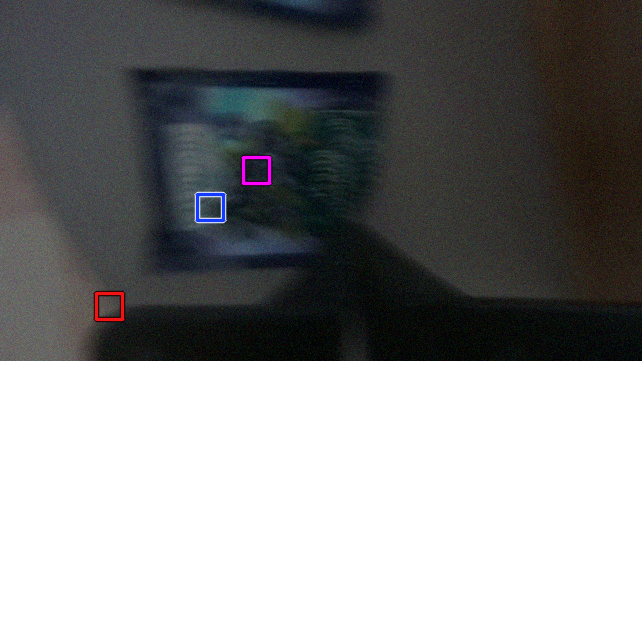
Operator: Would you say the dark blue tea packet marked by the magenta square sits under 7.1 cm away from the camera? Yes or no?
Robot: No.
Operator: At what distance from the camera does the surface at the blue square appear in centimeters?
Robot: 10.0 cm.
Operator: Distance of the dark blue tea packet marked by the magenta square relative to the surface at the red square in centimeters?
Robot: 6.7 cm.
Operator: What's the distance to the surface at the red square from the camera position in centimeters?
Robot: 10.7 cm.
